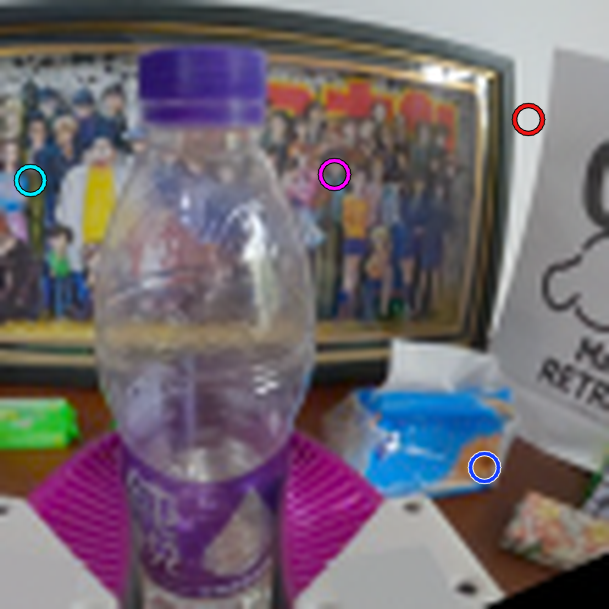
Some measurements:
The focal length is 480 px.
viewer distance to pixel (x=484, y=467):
0.357 meters.
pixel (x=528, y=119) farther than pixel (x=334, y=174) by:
0.114 meters.
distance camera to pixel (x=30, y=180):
0.349 meters.
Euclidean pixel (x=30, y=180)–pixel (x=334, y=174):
0.272 meters.
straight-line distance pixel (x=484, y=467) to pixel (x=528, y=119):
0.433 meters.
